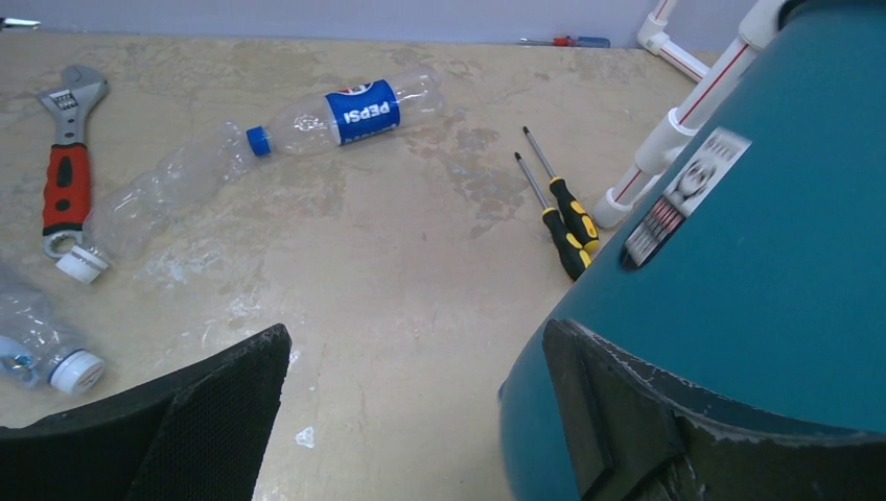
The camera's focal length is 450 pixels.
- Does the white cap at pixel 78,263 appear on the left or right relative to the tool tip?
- Left
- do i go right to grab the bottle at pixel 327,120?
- No
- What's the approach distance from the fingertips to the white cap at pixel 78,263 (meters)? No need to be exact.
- 0.18 meters
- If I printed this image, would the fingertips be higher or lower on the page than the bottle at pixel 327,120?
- Lower
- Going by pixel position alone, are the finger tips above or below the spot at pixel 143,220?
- Below
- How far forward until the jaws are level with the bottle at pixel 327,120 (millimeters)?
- 369 millimeters
